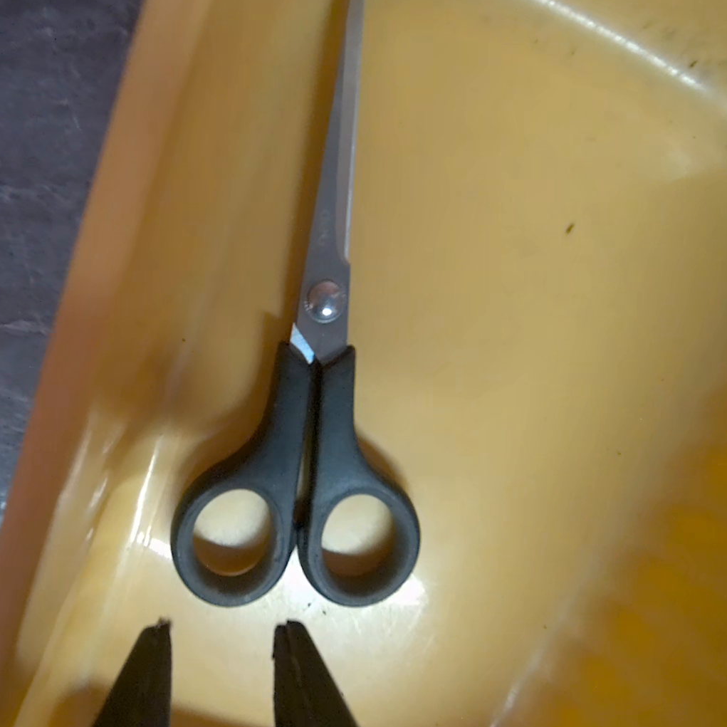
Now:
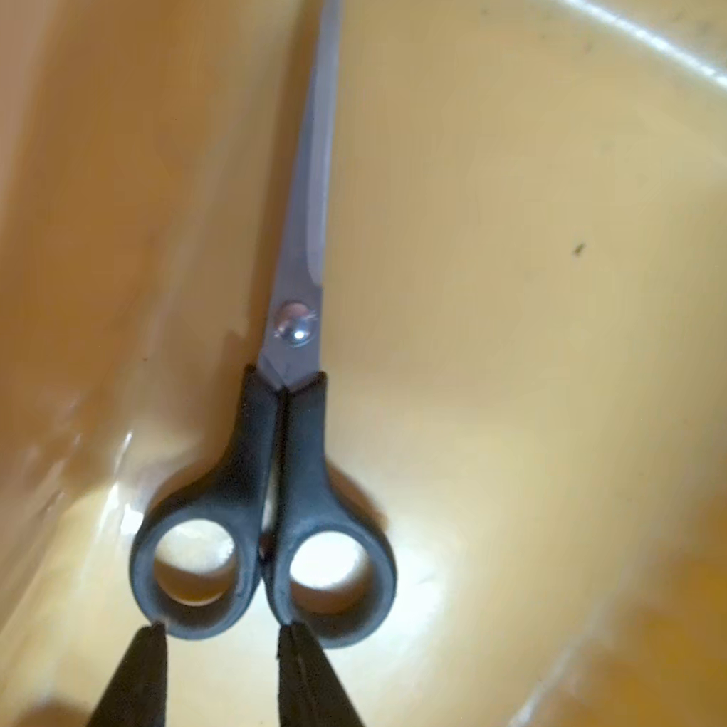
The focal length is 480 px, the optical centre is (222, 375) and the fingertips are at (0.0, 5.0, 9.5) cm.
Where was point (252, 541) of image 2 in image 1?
[288, 507]
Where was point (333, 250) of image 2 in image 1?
[356, 235]
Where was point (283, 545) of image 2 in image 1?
[316, 510]
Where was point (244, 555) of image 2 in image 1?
[280, 521]
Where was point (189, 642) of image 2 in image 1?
[228, 609]
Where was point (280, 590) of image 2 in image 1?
[314, 553]
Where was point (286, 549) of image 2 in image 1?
[319, 514]
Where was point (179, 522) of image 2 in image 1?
[217, 494]
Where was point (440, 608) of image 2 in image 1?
[456, 563]
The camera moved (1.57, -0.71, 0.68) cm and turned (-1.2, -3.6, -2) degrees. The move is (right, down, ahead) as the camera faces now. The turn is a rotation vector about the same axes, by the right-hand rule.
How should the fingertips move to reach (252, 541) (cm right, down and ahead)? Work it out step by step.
Same point in image 1: (288, 507)
Lens distortion: small
Corrected for the turn = (288, 507) rotated by (1.2, 3.6, 2) degrees = (314, 500)
Disparity in x = 314 - 252 = 62 px
Pixels from centre = 314 - 222 = 92 px
Depth = (focal length * move right - pixels from centre * move ahead) / disparity = (480 * 1.57 - 92 * 0.68) / 62 = (753.6 - 62.56) / 62 = 691.04 / 62 = 11.1 cm
Right of the camera ≈ 0.7 cm
Down from the camera ≈ 3.6 cm
Offset = (right, down, depth) - fingertips = (0.7, 3.6, 11.1) - (0.0, 5.0, 9.5) = (0.7, -1.4, 1.6) cm
Is that point where the fingertips would close? no
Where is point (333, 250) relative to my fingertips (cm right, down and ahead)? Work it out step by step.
Same point in image 1: (356, 235)
Lens distortion: small
Corrected for the turn = (356, 235) rotated by (1.2, 3.6, 2) degrees = (395, 226)
Disparity in x = 395 - 333 = 62 px
Pixels from centre = 395 - 222 = 173 px
Depth = (focal length * move right - pixels from centre * move ahead) / disparity = (480 * 1.57 - 173 * 0.68) / 62 = (753.6 - 117.64) / 62 = 635.96 / 62 = 10.3 cm
Right of the camera ≈ 2.4 cm
Down from the camera ≈ -2.5 cm
Offset = (right, down, depth) - fingertips = (2.4, -2.5, 10.3) - (0.0, 5.0, 9.5) = (2.4, -7.5, 0.8) cm
Is that point where the fingertips would close? no
